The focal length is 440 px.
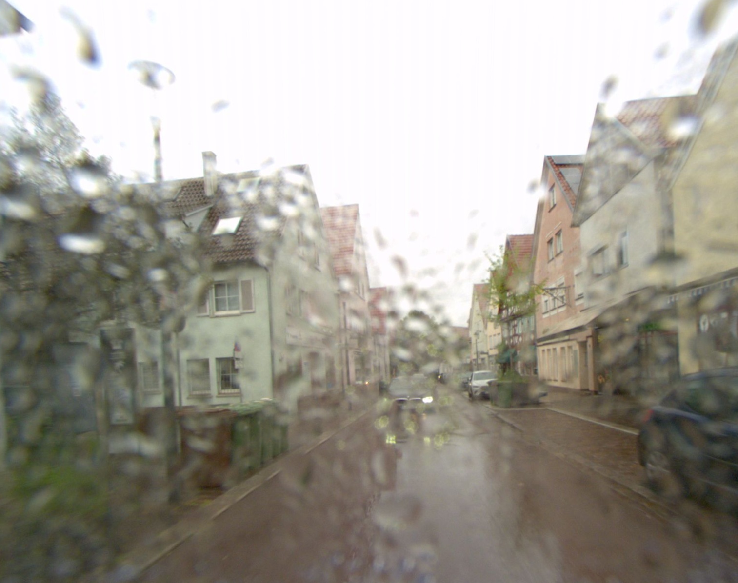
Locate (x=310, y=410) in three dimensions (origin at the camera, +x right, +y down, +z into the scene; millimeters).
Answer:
(-2669, 5467, 19903)

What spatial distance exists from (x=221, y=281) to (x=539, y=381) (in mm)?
20675

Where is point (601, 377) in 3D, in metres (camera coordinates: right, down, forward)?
(10.48, 3.83, 19.04)

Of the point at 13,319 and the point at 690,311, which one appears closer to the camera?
the point at 13,319

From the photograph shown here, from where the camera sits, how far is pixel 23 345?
9.45 metres

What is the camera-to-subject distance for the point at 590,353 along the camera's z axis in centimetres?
1981

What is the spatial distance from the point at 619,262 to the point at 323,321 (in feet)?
45.8

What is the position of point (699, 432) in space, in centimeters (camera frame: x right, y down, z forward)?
(325, 136, 398)

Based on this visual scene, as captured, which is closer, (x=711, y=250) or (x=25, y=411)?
(x=25, y=411)

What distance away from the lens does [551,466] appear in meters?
6.85

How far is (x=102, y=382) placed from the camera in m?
8.90

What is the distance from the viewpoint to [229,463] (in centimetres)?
625

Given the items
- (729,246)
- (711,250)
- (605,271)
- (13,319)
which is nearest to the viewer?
(13,319)

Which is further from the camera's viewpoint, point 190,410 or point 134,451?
point 190,410

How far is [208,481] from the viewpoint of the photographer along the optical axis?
5.65 meters

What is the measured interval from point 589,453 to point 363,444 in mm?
5027

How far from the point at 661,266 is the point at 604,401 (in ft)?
19.1

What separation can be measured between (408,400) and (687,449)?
10830mm

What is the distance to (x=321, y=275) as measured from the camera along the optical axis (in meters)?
24.0

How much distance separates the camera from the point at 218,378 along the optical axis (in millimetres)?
17795

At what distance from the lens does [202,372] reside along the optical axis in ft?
59.5

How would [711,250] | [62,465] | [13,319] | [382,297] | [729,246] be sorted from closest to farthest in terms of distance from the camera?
[13,319] → [62,465] → [729,246] → [711,250] → [382,297]

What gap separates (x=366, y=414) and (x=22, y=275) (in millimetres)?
11658
